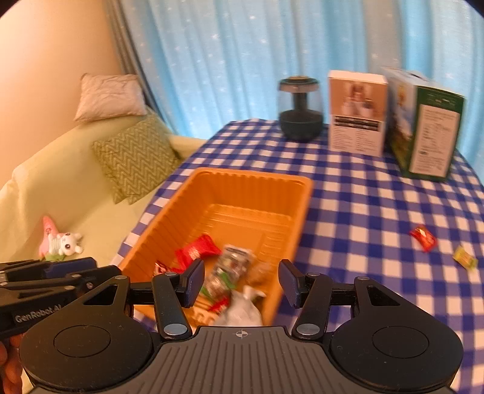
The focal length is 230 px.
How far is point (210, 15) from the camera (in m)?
0.692
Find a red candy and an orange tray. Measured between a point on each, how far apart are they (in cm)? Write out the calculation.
Red candy: pixel (202, 248), depth ≈ 32.8 cm
Orange tray: pixel (256, 211), depth ≈ 40.1 cm
Offset in the image plane ≈ 9.9 cm
Depth offset = 40.1 − 32.8 = 7.3 cm
Total distance = √(offset in the image plane² + depth offset²) = √(9.9² + 7.3²) = 12.3 cm
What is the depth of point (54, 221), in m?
0.936
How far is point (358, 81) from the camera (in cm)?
37.7
